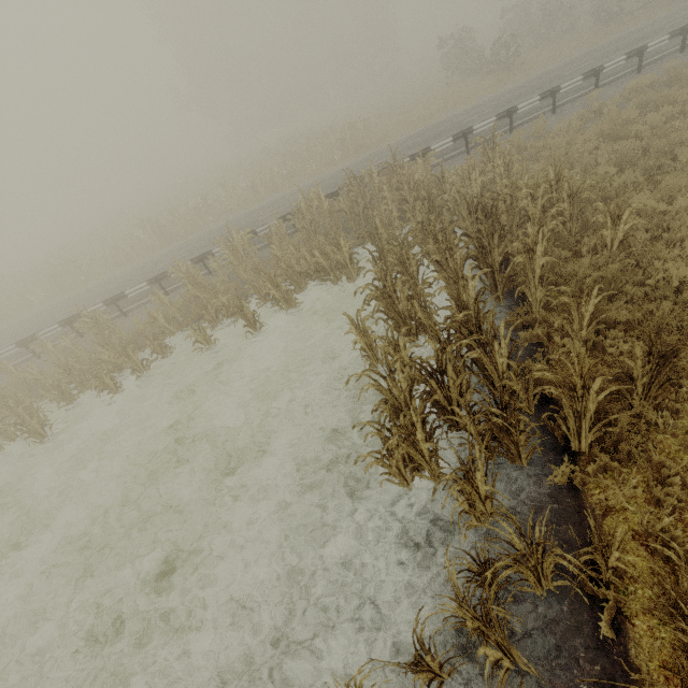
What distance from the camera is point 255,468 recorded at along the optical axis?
7.09m

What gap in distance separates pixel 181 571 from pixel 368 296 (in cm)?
597

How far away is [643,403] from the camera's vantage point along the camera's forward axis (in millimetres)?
4422

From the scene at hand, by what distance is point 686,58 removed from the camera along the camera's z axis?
1407cm

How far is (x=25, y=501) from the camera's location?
29.6 feet

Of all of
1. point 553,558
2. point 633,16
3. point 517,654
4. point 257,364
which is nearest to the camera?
point 517,654

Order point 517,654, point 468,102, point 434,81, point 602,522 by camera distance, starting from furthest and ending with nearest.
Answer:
point 434,81 > point 468,102 > point 602,522 > point 517,654

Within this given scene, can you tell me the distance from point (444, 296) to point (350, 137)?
59.8ft

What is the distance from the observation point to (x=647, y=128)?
10.5 m

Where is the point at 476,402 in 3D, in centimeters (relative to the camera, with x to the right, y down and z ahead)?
(171, 76, 444)

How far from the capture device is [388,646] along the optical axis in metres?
4.03

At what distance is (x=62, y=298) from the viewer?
826 inches

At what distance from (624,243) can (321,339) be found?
6.85 metres

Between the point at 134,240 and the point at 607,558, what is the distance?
26.5m

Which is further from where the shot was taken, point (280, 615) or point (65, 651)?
point (65, 651)

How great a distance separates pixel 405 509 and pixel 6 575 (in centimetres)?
880

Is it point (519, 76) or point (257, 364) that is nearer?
point (257, 364)

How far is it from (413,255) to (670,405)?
17.6 ft

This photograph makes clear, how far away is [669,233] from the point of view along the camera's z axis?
6.60 meters

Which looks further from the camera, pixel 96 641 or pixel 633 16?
pixel 633 16

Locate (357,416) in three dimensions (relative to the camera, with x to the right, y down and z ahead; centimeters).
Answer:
(27, 145, 688)

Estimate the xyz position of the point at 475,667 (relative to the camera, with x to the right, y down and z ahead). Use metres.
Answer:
(1.38, 3.38, 3.60)
